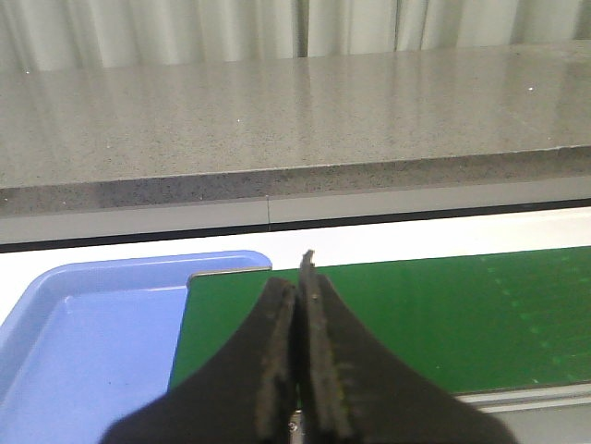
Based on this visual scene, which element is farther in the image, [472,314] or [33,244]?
[33,244]

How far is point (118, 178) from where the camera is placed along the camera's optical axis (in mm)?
570

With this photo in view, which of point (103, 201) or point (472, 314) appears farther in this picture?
point (103, 201)

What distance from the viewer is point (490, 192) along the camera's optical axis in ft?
2.00

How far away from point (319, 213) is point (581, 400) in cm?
36.6

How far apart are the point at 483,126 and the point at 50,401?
631 millimetres

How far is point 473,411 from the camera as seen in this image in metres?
0.06

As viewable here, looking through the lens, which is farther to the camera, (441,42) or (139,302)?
(441,42)

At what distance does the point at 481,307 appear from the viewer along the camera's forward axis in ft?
1.24

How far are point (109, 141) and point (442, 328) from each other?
1.791 feet

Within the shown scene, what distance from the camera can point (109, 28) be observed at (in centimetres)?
106.7

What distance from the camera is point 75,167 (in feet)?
1.97

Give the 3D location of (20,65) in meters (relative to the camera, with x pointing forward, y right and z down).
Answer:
(1.114, -0.673, -0.332)

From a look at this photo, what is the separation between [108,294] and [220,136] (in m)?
0.28

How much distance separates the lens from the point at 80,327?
18.70 inches

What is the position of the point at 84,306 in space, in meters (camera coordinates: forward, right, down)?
(0.504, -0.234, 0.116)

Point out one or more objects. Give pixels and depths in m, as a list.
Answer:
- belt (406,314): 0.377 m
- blue tray (83,342): 0.456 m

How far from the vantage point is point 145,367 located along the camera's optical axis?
1.392ft
